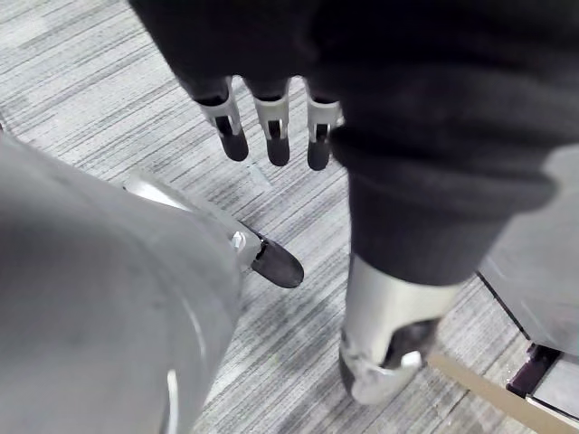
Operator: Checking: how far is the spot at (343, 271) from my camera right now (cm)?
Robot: 57.2cm
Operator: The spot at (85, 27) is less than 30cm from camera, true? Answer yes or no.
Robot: no
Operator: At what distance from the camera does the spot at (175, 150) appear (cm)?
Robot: 53.2cm
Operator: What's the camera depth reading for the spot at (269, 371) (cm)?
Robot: 52.3cm
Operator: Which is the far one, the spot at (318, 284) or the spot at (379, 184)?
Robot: the spot at (318, 284)
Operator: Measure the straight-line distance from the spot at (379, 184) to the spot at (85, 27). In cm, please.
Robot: 73.3cm
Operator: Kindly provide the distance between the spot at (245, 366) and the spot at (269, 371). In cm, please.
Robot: 4.6cm
